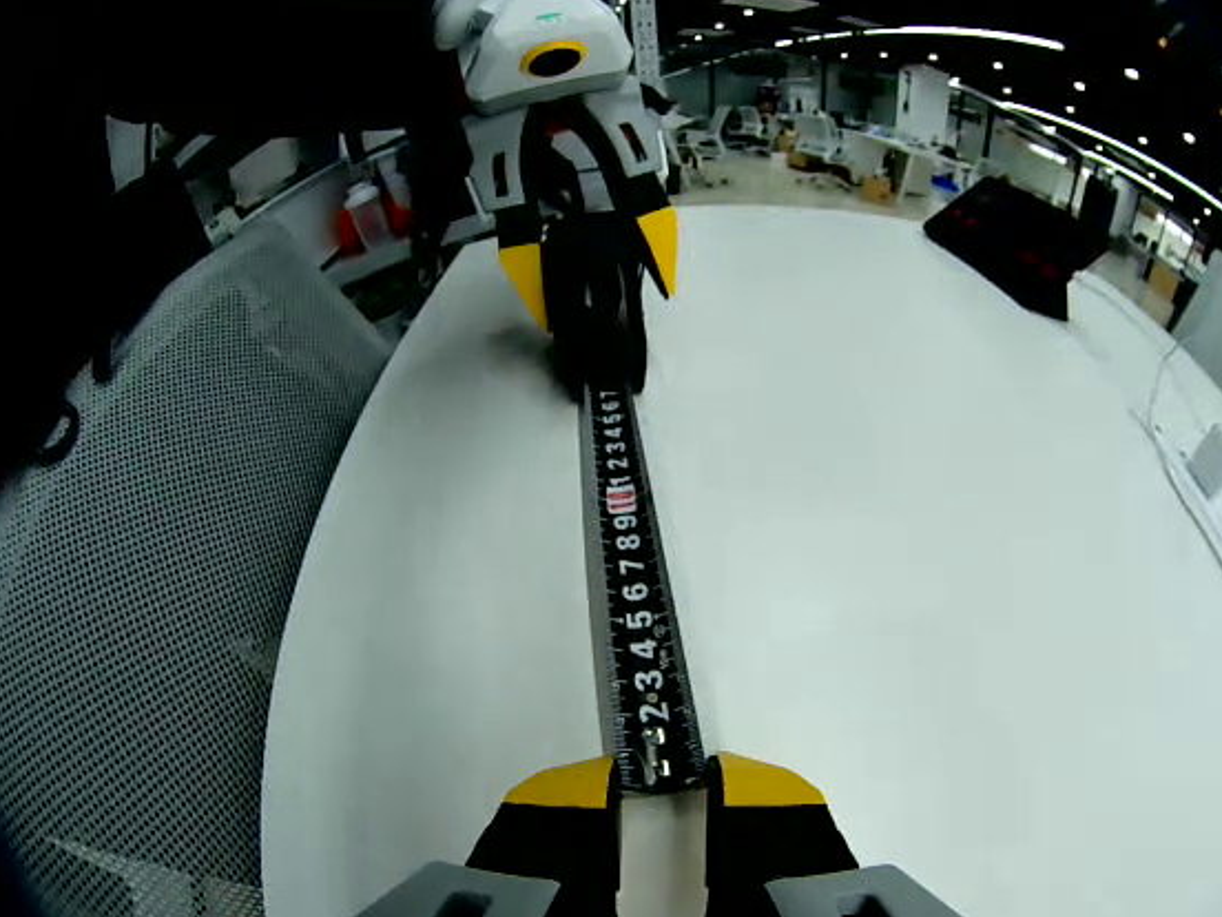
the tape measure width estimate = 25 mm
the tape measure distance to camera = 116 mm
